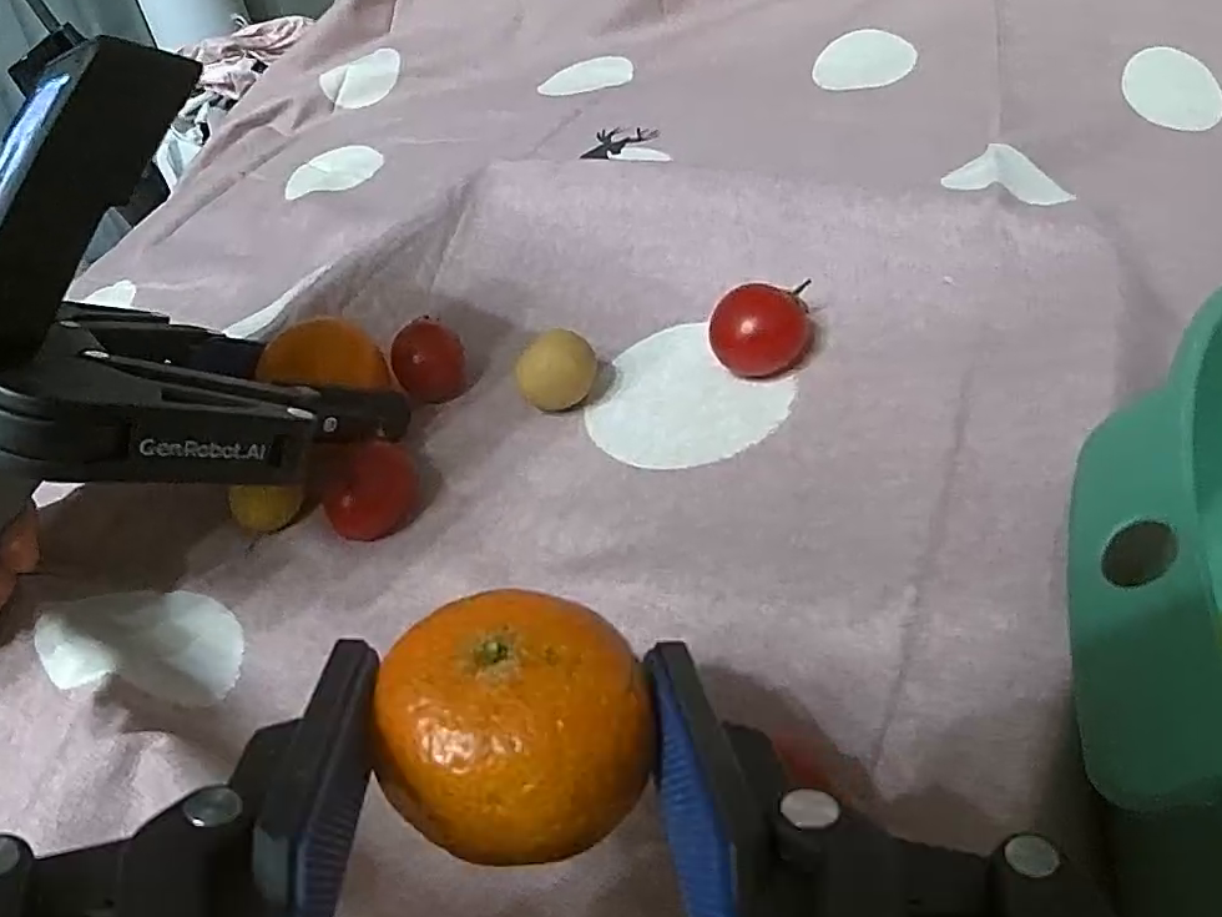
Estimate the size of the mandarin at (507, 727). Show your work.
Physical span ≈ 3.8 cm
Opposite edges: (374, 727), (652, 727)
Span in pixels = 652 - 374 = 278 px
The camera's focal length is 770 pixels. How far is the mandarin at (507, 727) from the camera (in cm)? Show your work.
Distance from the camera = focal length * physical span / span in pixels = 770 * 3.8 / 278 = 10.5 cm
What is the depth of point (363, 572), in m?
0.222
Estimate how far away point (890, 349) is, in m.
0.219
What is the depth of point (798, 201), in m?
0.260
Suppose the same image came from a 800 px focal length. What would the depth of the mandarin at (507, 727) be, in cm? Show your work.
Distance from the camera = focal length * physical span / span in pixels = 800 * 3.8 / 278 = 10.9 cm
